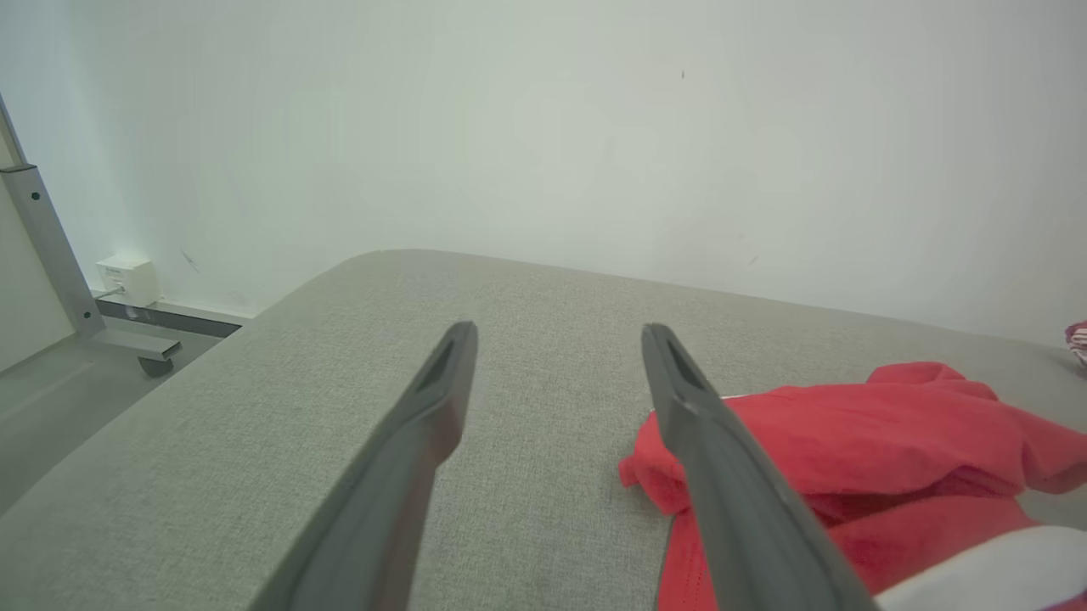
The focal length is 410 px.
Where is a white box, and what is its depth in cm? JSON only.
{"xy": [126, 272], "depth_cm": 77.7}
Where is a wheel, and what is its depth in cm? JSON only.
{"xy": [156, 367], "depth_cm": 73.1}
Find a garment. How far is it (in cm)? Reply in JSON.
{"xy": [903, 451], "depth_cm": 17.7}
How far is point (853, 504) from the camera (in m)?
0.187
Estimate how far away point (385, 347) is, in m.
0.332
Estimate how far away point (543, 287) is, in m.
0.448
